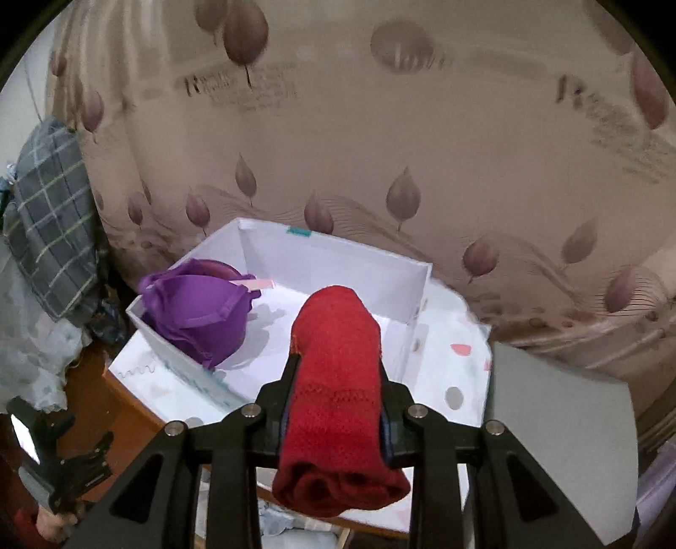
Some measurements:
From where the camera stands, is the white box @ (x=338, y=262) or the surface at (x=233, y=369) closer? surface at (x=233, y=369)
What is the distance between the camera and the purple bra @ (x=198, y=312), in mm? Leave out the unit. 262
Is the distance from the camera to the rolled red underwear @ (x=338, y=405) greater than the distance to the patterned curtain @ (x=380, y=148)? no
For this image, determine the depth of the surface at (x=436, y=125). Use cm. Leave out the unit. 26.4
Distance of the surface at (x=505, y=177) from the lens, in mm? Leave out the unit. 264
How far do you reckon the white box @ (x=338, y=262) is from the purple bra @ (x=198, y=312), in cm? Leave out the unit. 19.4
